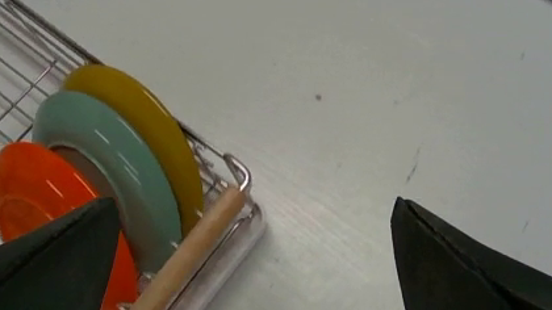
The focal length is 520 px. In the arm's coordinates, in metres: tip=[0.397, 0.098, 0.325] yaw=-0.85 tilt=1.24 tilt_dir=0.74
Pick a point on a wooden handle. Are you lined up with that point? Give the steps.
Wooden handle: at (204, 235)
Going straight down, the gripper lands at: (287, 298)
Gap right in the picture ≈ -0.039 m
Gap up in the picture ≈ 0.019 m
Picture right, in the arm's axes = (cos(yaw), sin(yaw)) = (cos(-0.85), sin(-0.85)) = (0.660, -0.751)
Picture up, in the arm's axes = (-sin(yaw), cos(yaw)) = (0.751, 0.660)
Move = gap right · picture right + gap up · picture up = -0.039 · (0.660, -0.751) + 0.019 · (0.751, 0.660) = (-0.011, 0.042) m
Goal = tip + move = (0.397, 0.098) + (-0.011, 0.042) = (0.386, 0.140) m
Distance to move = √((-0.011)² + 0.042²) = 0.043 m
Lined up (within 0.02 m)? 0.043 ≥ 0.02, so no
